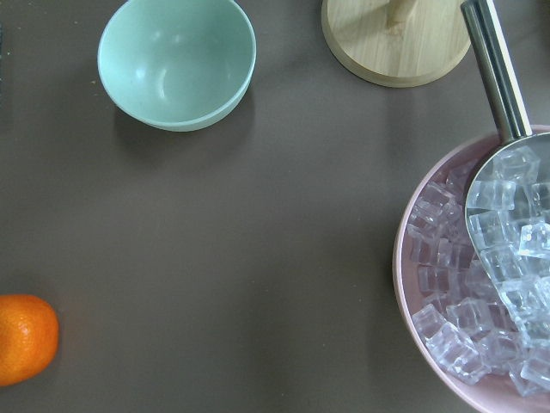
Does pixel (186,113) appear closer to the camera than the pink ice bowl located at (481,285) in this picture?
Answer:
Nope
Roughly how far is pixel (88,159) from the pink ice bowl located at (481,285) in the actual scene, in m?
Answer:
0.358 metres
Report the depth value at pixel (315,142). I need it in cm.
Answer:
37.8 centimetres
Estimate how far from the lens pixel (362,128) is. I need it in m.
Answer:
0.380 metres
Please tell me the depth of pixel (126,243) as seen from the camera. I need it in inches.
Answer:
14.3 inches
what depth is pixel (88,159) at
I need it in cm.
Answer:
38.1 centimetres
